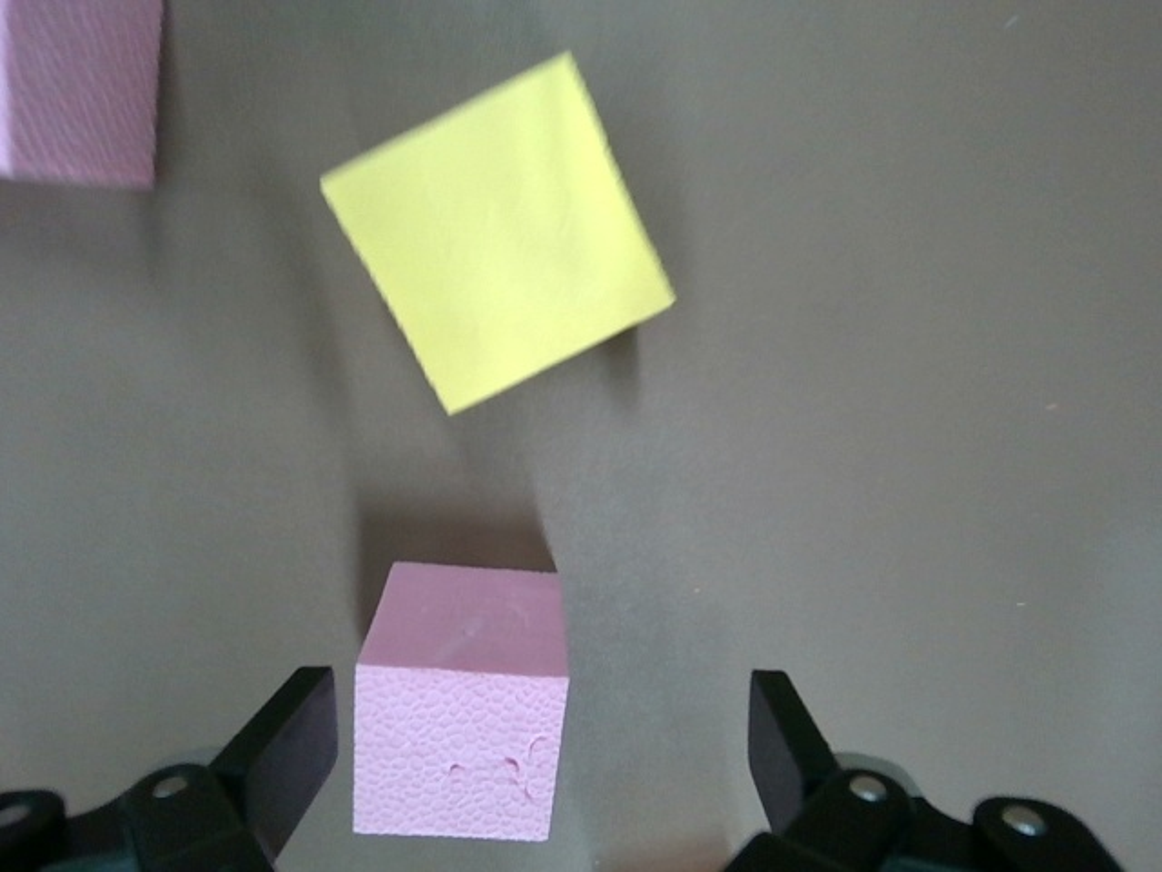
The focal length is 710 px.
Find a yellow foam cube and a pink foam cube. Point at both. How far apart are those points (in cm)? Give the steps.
Yellow foam cube: at (494, 227), depth ≈ 16.1 cm
Pink foam cube: at (463, 709), depth ≈ 20.1 cm
Difference in the image plane ≈ 12.6 cm
Depth difference = 20.1 - 16.1 = 4.0 cm
Total distance = sqrt(difference in the image plane^2 + depth difference^2) = sqrt(12.6^2 + 4.0^2) = 13.2 cm
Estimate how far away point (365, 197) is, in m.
0.157
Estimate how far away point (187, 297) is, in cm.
21.7
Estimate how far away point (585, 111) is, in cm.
15.6
